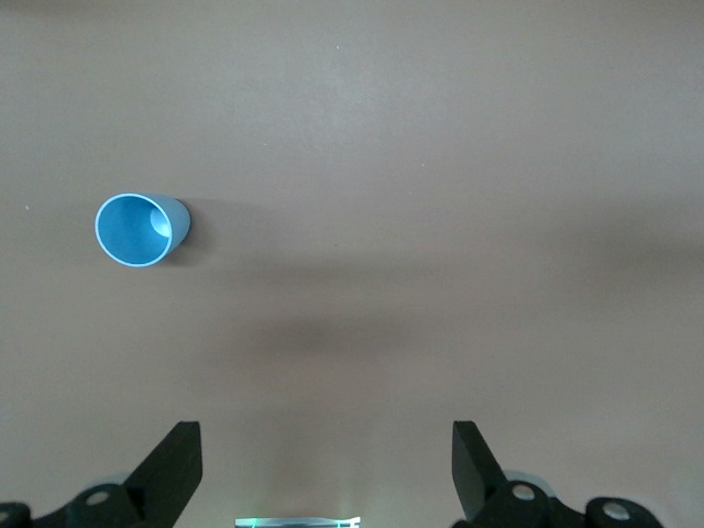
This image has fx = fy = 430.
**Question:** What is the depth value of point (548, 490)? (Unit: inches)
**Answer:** 27.5 inches

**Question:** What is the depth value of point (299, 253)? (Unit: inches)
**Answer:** 22.4 inches

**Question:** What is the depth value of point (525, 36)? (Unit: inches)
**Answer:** 20.3 inches

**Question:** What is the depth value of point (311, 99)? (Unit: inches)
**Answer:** 20.5 inches

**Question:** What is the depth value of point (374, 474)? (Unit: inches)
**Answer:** 26.4 inches

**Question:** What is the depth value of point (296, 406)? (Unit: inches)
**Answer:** 24.8 inches

